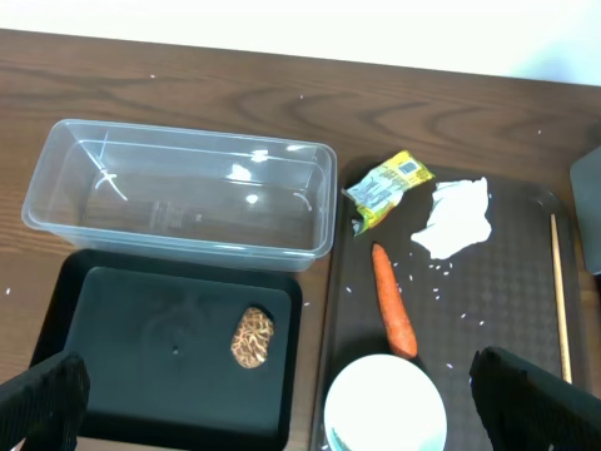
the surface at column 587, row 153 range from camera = 0.60 m
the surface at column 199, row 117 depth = 0.57 m
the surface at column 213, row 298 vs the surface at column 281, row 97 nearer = the surface at column 213, row 298
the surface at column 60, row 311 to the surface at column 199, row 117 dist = 0.31 m
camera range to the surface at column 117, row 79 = 0.58 m
